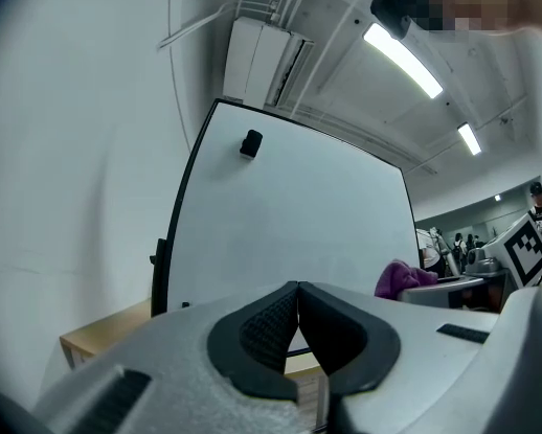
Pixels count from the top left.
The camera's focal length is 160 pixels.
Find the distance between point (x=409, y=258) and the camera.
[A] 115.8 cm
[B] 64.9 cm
B
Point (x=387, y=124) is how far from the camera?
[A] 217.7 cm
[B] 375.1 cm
A
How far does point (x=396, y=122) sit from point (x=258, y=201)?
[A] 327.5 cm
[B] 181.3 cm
A
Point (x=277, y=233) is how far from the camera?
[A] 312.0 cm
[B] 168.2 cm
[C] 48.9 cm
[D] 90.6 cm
C
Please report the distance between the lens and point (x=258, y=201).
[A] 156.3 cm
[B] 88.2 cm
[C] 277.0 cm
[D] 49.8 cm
D
